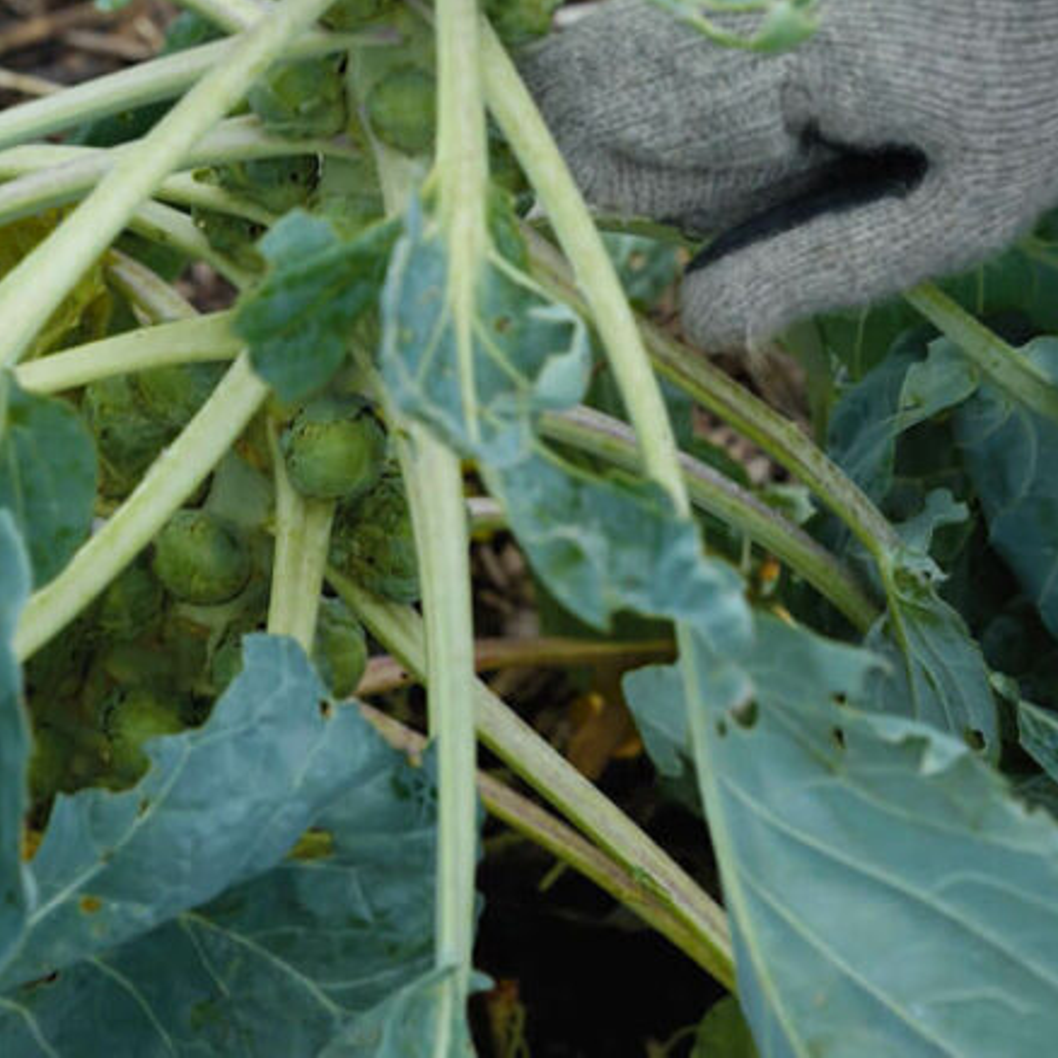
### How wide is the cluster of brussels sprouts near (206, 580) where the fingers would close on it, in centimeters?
9.5 centimeters

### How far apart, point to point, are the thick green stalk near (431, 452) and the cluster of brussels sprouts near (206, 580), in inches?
3.1 inches

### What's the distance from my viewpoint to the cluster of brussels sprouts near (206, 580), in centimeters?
73.3 centimeters

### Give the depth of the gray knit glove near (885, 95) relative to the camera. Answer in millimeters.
720 millimeters

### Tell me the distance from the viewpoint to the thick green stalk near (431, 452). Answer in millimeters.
683 millimeters

